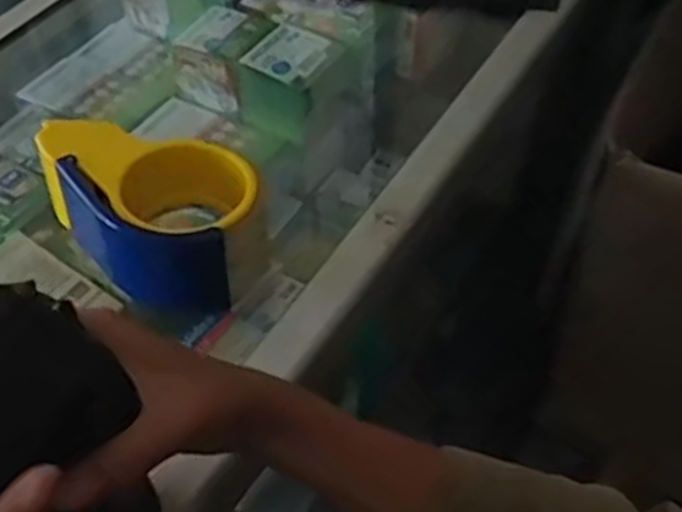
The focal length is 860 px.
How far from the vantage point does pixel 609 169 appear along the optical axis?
634mm

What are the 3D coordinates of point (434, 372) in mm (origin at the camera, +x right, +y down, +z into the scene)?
(99, 125, 922)

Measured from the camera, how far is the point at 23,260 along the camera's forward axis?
1.937 ft

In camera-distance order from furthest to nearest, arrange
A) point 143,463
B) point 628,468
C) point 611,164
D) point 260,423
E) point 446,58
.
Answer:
1. point 628,468
2. point 446,58
3. point 611,164
4. point 260,423
5. point 143,463

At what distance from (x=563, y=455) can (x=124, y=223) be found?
2.073ft

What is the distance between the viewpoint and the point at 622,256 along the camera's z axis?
695mm

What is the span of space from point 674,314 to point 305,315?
35.0cm

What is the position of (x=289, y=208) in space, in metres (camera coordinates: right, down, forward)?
(-0.044, -0.040, 0.735)

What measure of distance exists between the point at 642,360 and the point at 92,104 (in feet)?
1.701

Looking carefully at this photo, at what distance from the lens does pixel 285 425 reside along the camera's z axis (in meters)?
0.360

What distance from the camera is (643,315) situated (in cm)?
72.0

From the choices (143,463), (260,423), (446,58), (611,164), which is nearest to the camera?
(143,463)

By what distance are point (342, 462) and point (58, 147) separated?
0.811 ft

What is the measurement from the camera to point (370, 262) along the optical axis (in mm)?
494

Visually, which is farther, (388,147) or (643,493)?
(643,493)

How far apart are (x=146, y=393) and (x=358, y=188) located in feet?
1.460

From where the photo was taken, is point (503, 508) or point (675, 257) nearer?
point (503, 508)

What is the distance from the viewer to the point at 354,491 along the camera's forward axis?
366 millimetres

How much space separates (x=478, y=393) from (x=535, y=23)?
40.8 cm

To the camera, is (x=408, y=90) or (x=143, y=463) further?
(x=408, y=90)

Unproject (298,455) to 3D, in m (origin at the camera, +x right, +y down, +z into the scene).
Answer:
(-0.018, 0.084, 0.363)

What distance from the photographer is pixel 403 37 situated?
717 mm

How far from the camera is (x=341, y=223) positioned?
73.5 cm
